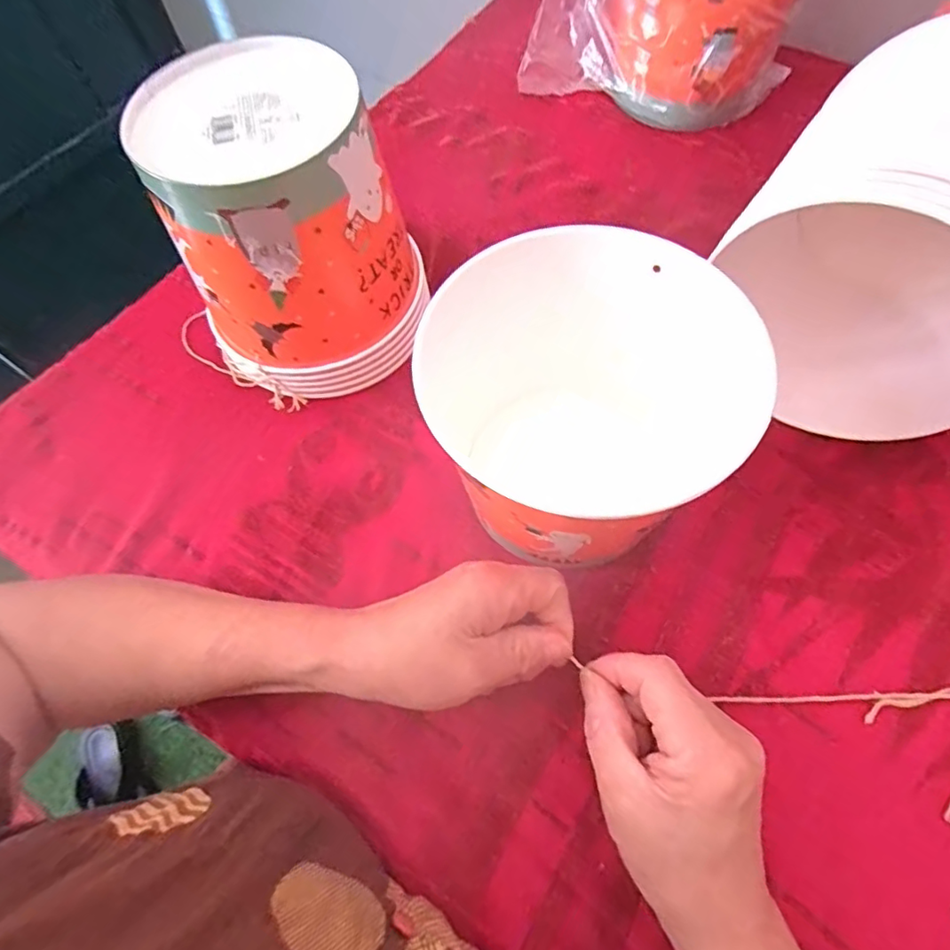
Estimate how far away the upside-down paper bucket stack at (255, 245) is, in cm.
37.8
